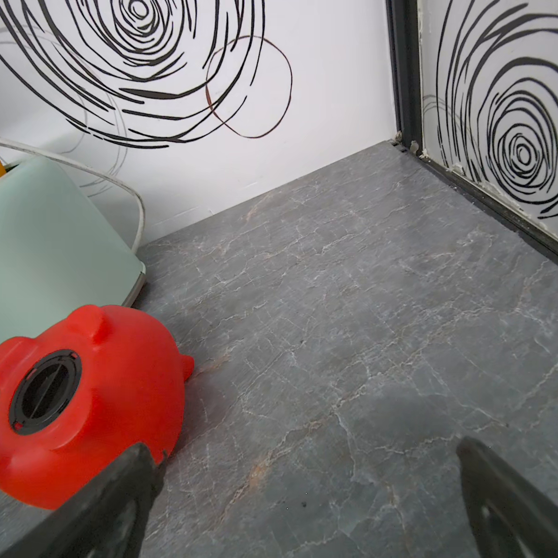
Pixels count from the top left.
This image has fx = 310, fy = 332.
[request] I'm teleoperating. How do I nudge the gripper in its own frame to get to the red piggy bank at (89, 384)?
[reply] 11.7 cm left / 3.5 cm down / 6.3 cm forward.
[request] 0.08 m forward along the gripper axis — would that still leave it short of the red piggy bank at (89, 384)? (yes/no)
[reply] No.
